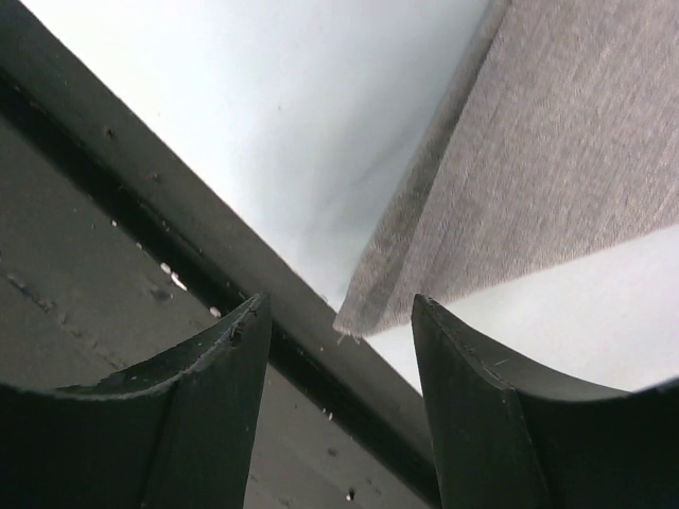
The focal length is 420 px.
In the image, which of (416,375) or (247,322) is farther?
(416,375)

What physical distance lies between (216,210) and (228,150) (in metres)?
0.027

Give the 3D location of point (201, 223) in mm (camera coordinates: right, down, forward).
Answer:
(-63, -14, 182)

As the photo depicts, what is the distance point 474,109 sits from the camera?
156 millimetres

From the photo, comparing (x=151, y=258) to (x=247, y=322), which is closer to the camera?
(x=247, y=322)

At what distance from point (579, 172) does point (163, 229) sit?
0.177 meters

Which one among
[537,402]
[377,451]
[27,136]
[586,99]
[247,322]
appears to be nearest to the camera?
[537,402]

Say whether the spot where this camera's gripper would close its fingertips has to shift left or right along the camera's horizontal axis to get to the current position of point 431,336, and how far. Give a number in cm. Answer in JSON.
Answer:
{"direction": "right", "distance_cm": 2.7}

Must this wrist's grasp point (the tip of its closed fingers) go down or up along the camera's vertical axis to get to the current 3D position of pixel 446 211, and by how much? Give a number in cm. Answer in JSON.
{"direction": "up", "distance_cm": 3.5}

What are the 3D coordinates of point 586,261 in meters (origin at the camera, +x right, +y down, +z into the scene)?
(0.102, 0.003, 0.172)

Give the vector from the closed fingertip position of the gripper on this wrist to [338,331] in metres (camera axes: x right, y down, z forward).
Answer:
(-0.001, 0.019, 0.048)

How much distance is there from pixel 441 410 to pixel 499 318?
0.090 meters

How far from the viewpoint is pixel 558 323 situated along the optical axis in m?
0.183

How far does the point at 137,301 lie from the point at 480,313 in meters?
0.160

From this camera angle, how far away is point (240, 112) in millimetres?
164

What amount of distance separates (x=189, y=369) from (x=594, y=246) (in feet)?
0.535

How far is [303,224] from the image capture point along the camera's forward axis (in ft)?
0.582

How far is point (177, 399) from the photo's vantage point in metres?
0.069

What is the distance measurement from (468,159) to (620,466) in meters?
0.135

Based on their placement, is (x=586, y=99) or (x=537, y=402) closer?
(x=537, y=402)

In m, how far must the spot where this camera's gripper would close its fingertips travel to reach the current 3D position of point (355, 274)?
0.036

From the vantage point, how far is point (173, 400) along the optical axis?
0.068m

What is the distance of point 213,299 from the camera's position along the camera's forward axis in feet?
0.641

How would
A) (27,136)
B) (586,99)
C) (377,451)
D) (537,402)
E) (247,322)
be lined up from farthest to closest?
1. (377,451)
2. (27,136)
3. (586,99)
4. (247,322)
5. (537,402)

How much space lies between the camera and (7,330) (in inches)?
8.19

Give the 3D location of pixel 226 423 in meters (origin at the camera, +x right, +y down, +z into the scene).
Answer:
(-0.027, 0.039, 0.096)

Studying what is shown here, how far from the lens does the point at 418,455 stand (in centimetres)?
21.9
